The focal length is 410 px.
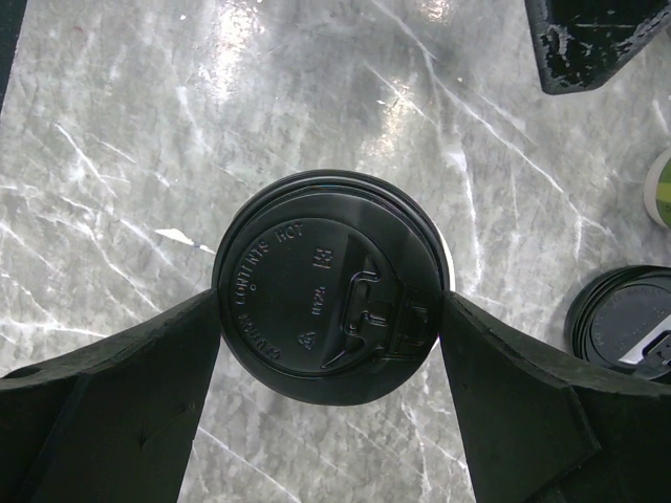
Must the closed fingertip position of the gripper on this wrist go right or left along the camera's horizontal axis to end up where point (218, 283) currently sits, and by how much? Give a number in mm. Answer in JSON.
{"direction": "left", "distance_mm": 39}

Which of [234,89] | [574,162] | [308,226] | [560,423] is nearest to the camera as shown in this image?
[560,423]

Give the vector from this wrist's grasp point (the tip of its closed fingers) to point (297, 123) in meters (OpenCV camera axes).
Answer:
(-0.023, -0.095, 0.101)

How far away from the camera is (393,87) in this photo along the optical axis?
0.248m

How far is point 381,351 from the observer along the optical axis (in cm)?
14.8

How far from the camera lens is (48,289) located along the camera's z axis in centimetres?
26.3

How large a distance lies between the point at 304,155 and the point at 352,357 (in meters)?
0.146

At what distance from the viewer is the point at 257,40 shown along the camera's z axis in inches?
9.38

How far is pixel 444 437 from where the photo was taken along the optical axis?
1.000 feet

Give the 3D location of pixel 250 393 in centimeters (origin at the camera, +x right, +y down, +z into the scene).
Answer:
(-6.5, 10.1, 28.8)

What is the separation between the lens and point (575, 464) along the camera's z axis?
0.062 meters

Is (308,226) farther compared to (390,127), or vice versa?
(390,127)

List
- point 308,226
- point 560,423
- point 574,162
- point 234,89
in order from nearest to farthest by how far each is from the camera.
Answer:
point 560,423
point 308,226
point 234,89
point 574,162

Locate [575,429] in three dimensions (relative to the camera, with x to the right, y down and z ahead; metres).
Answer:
(0.034, 0.027, 0.060)

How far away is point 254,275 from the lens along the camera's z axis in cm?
14.5

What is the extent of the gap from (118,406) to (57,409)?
19mm

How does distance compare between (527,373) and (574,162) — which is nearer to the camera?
(527,373)

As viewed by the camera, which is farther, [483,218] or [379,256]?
[483,218]

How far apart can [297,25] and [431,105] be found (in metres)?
0.092

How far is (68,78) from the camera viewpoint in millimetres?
237

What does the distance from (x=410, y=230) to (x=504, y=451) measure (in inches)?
3.03

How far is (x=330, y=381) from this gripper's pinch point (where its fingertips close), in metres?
0.030

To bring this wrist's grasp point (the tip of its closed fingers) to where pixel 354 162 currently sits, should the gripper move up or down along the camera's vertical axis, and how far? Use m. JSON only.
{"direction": "up", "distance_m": 0.072}

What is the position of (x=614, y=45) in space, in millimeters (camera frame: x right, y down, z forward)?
(54, -41, 81)

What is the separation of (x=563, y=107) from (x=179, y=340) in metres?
0.259

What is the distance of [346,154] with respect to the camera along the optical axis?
255mm

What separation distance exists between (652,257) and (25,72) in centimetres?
41.4
